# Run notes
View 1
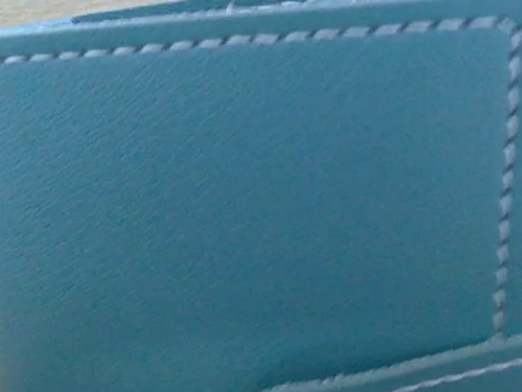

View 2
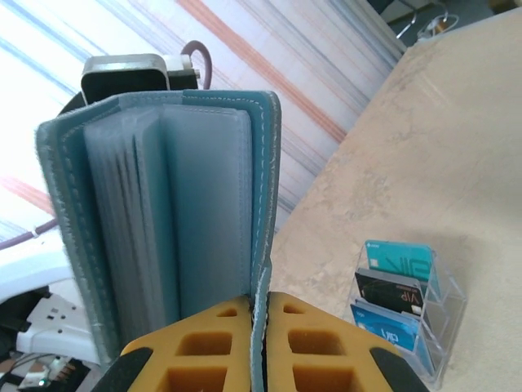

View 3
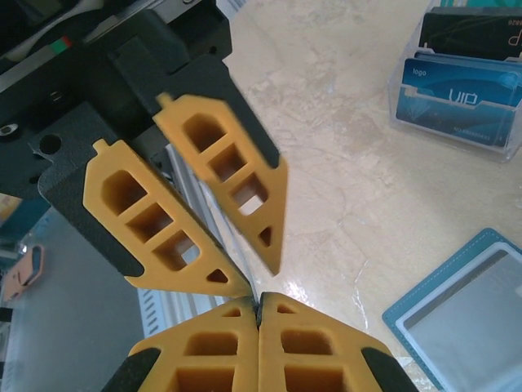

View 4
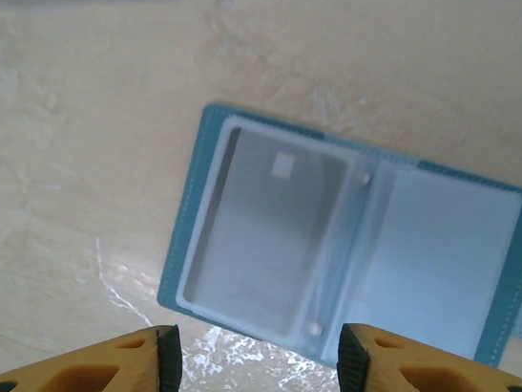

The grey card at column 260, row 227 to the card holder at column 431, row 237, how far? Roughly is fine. 8 cm
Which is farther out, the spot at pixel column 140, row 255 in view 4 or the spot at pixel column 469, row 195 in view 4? the spot at pixel column 140, row 255 in view 4
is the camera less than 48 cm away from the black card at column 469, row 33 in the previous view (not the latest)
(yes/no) yes
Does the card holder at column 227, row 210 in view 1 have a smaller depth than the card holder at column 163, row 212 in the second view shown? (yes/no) yes
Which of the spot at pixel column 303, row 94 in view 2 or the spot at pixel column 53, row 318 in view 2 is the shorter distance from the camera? the spot at pixel column 53, row 318 in view 2
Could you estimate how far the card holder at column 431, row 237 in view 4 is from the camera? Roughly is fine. 16 cm
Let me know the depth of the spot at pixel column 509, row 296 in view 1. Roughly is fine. 6 cm
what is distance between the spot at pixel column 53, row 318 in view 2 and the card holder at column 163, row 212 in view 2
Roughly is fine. 43 cm
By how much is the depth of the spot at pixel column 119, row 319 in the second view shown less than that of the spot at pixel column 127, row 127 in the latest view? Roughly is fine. 10 cm
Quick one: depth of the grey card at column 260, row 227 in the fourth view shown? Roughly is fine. 17 cm
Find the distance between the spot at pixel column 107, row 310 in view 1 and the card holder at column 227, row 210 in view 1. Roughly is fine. 2 cm
